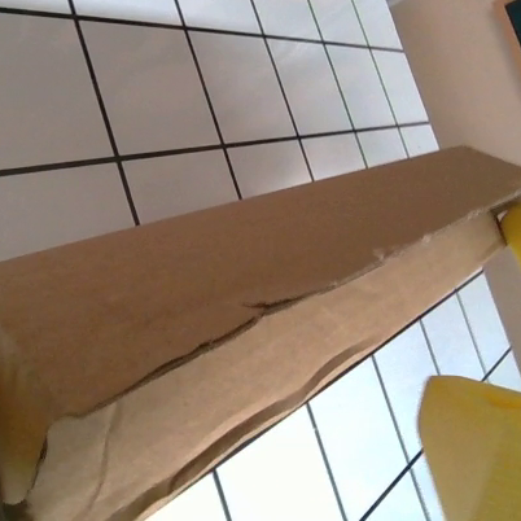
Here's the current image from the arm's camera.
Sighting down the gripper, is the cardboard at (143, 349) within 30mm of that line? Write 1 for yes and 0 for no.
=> 1
